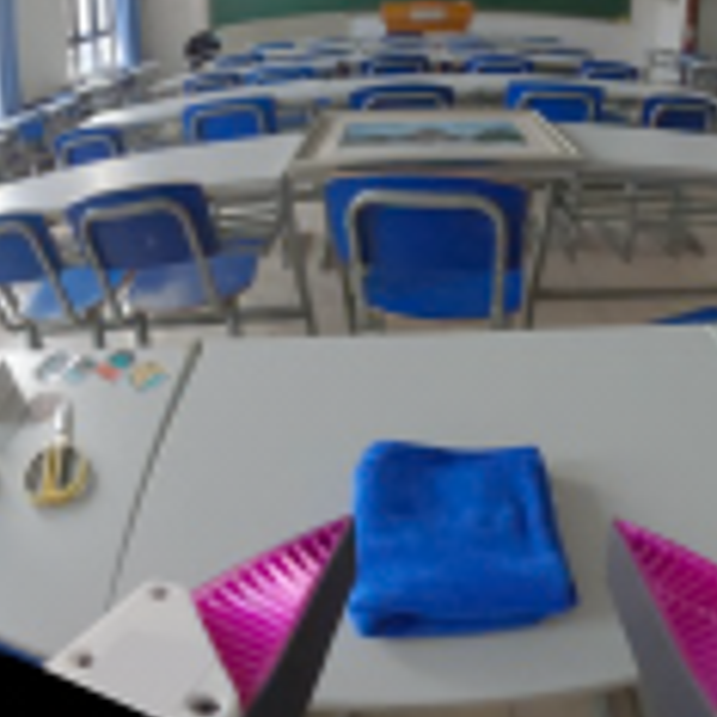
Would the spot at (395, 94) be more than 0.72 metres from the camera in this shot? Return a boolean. true
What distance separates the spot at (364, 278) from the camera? 1.155 metres
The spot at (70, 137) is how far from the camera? 1.877 metres
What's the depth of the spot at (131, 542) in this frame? 0.404 metres
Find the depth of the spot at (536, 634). 0.311 metres
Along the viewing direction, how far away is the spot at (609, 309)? 1.851 metres
